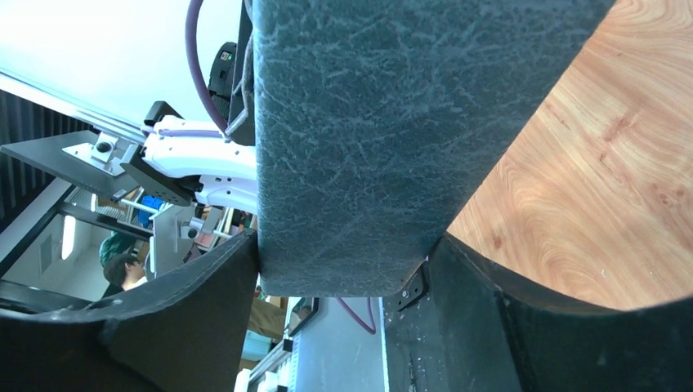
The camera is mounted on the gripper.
Prompt: What is the true 3D distance from the surface at 450,328 to the surface at 660,186? Report lengths in meters.
Response: 0.293 m.

Prompt: Please determine how far apart the surface at 240,46 and the surface at 595,355 are. Report lengths in meters.
Response: 0.184 m.

Prompt: Estimate the camera's range to the surface at 595,355. Report lengths in meters.
Response: 0.052 m.

Prompt: Give the depth of the surface at 660,186 relative to the camera. Report lengths in meters.
Response: 0.289 m.

Prompt: Now find how far the surface at 34,306 is from the surface at 331,55. Report lengths in meters.
Response: 4.819 m.

Prompt: Of the two, the surface at 450,328 and the surface at 331,55, which is closest to the camera?
Response: The surface at 331,55.

Prompt: Does the surface at 240,46 lie farther from the camera than the surface at 34,306? Yes or no?
Response: No.

Prompt: Need depth of the surface at 317,31 from the camera. Report lengths in meters.
Response: 0.064 m.

